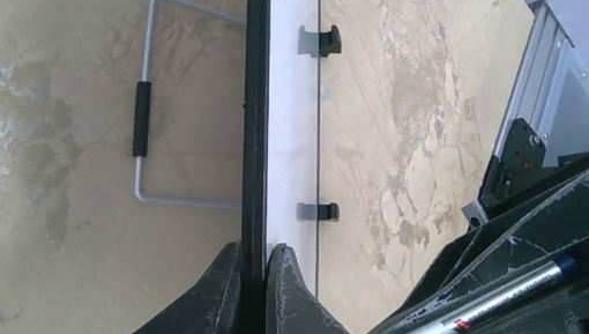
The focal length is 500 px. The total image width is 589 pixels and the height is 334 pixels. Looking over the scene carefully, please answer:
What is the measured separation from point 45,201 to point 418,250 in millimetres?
356

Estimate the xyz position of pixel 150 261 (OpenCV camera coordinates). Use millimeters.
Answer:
(-101, 66, 343)

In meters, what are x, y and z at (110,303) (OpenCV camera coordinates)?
(-0.123, 0.090, 0.325)

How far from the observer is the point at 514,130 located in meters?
0.627

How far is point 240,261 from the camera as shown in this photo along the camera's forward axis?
121 mm

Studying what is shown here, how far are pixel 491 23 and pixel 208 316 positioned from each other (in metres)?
0.641

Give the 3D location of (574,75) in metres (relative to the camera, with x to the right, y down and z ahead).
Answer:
(0.414, -0.135, 0.739)

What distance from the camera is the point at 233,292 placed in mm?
103

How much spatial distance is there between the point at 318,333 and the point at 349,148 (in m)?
0.390

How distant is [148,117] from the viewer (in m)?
0.351

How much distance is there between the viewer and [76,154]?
0.322 metres

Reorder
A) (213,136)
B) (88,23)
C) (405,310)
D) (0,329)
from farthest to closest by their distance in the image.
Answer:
(213,136) > (88,23) > (0,329) > (405,310)

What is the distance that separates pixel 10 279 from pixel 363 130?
0.320 meters

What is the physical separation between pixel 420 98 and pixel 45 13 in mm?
370

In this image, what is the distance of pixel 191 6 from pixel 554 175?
0.925 ft

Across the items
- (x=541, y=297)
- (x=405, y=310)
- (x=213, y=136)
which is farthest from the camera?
(x=213, y=136)

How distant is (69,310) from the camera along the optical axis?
31.0 centimetres

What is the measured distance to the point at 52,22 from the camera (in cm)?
32.1

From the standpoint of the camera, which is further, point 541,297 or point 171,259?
point 171,259

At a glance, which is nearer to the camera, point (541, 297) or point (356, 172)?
point (541, 297)

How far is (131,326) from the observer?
1.086 ft

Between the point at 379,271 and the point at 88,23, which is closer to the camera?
the point at 88,23

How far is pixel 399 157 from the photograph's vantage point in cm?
50.7
